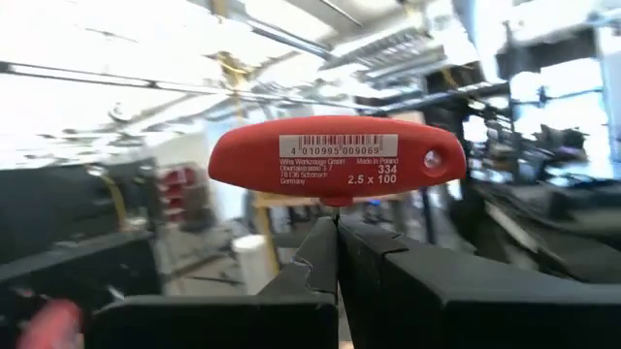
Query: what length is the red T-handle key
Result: 8.3 cm.
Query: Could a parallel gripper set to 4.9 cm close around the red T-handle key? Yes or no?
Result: Yes.
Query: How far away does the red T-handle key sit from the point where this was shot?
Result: 10.1 cm.
